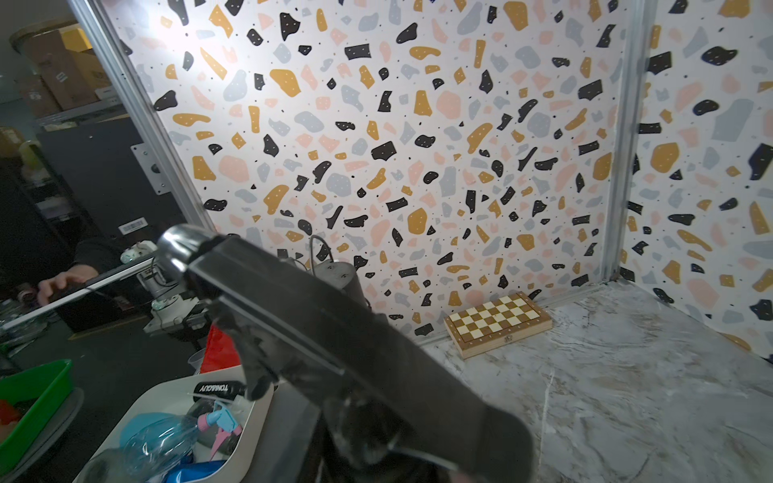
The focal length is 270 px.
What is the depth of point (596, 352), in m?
0.605
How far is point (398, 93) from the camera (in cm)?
59.6
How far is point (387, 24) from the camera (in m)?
0.550
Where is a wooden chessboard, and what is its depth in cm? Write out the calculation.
Location: (492, 324)
Endpoints: (452, 338), (540, 307)
Size in the image = √((540 - 452)² + (338 - 307)²) = 93 px
Physical size ≈ 24.6 cm
Depth = focal length · physical size / size in the image = 270 · 24.6 / 93 = 71.4 cm
